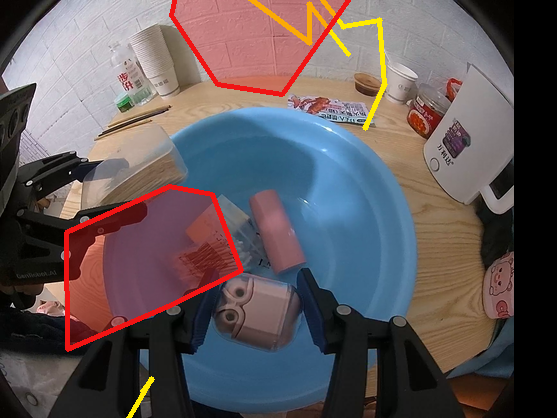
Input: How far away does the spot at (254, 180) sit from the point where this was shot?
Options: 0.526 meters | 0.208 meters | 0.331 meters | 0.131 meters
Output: 0.208 meters
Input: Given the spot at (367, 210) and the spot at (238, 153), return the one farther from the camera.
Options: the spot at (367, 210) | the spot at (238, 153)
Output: the spot at (238, 153)
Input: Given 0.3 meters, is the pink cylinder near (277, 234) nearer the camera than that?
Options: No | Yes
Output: Yes
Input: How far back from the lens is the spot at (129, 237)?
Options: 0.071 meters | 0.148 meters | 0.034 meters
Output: 0.148 meters
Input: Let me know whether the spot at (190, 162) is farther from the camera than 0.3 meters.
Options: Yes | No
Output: No
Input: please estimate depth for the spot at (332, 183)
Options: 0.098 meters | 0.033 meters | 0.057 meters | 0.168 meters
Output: 0.168 meters
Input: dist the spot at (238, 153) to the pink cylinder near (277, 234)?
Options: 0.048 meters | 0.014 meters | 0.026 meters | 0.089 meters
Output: 0.089 meters
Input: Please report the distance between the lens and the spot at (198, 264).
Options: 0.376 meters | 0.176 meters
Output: 0.176 meters
